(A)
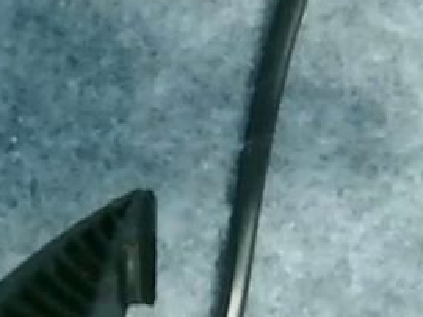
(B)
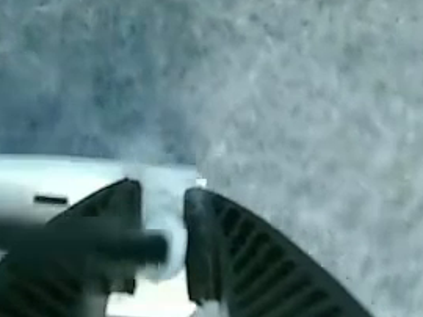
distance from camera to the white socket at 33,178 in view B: 13 cm
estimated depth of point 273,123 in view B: 13 cm
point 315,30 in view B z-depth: 13 cm
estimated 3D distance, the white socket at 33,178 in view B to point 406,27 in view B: 7 cm
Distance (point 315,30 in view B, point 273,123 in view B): 2 cm
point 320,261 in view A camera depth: 14 cm
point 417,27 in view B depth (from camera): 13 cm
